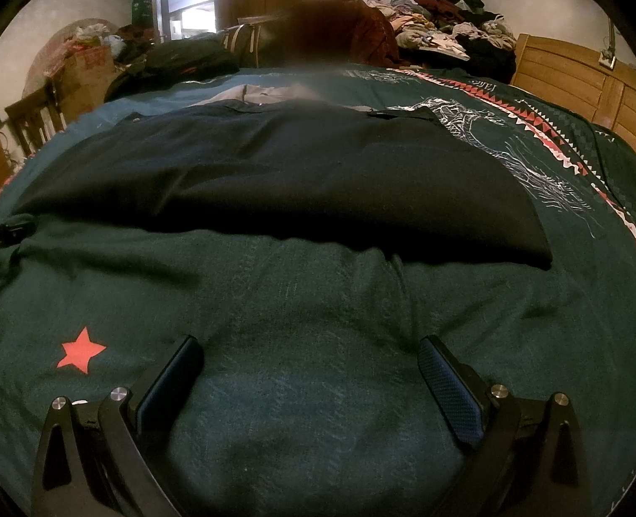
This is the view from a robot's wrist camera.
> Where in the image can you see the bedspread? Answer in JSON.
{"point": [521, 321]}
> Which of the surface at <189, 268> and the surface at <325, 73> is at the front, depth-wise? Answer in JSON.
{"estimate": "surface at <189, 268>"}
